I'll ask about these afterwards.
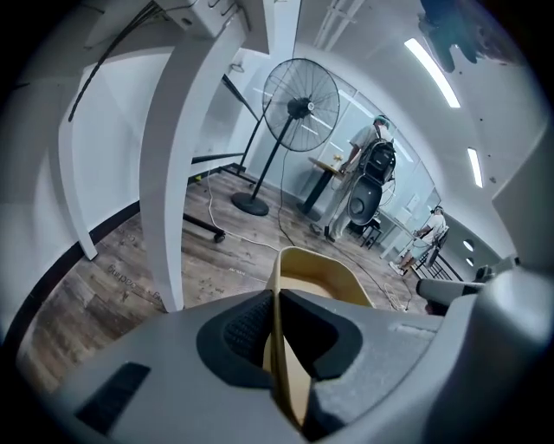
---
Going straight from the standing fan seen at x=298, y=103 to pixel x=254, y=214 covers 1.03 m.
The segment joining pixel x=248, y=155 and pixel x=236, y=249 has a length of 1.99 m.
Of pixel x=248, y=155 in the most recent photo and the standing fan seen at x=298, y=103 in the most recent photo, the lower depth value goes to the standing fan seen at x=298, y=103 in the most recent photo.
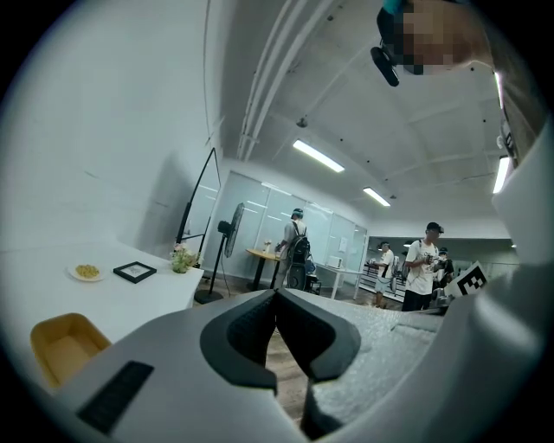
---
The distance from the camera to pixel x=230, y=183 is 2.91 m.
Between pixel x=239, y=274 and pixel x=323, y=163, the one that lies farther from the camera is pixel x=323, y=163.
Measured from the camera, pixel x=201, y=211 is 1.43 m away.
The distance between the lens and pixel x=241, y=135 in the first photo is 1.84 m.
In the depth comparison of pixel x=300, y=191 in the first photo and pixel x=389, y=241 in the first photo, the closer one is pixel x=300, y=191 in the first photo.
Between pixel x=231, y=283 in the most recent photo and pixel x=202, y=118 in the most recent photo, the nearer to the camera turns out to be pixel x=202, y=118 in the most recent photo.
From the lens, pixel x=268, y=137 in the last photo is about 3.01 m away.
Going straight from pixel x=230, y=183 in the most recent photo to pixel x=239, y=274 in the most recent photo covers 2.17 m.
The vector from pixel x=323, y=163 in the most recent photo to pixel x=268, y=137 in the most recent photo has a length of 1.74 m.
